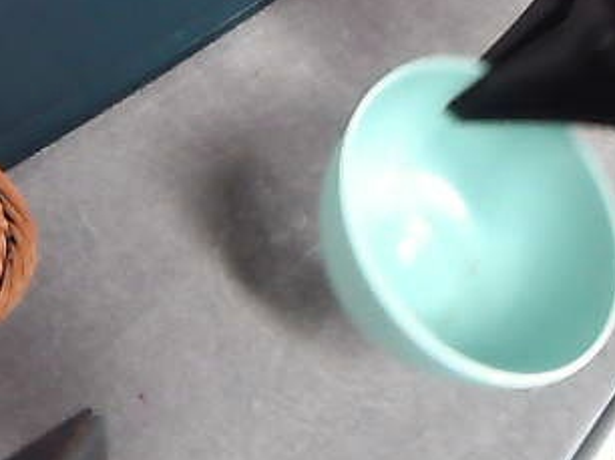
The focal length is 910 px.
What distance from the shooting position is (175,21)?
1.395 ft

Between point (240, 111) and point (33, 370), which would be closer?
point (33, 370)

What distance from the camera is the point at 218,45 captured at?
0.431 m

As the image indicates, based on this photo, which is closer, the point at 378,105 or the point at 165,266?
the point at 378,105

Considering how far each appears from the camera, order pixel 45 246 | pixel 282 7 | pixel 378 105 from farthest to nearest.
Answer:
pixel 282 7
pixel 45 246
pixel 378 105

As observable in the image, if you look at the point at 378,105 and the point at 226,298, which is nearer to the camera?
the point at 378,105

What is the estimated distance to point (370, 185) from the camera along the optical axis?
37.4 centimetres

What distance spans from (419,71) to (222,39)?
0.125 m

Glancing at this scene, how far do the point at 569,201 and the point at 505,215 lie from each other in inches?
1.13

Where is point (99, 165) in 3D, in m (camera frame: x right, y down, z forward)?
(-0.086, -0.027, 0.386)

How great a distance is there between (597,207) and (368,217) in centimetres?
9.2

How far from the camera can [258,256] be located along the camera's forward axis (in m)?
0.393

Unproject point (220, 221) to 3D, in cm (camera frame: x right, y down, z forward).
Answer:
(-3.7, -0.3, 39.3)

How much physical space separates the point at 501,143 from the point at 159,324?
0.156 m

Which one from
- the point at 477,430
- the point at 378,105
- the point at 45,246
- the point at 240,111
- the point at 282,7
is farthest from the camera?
the point at 282,7

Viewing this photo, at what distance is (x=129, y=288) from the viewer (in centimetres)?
36.9

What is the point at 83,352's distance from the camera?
1.157ft

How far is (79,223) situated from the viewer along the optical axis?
37.3 cm

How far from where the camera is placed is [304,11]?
0.457 meters

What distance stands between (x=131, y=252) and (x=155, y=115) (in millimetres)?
66

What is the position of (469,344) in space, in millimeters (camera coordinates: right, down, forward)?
(64, 46, 359)

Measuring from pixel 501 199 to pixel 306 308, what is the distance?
95mm

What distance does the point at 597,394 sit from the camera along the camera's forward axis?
421mm
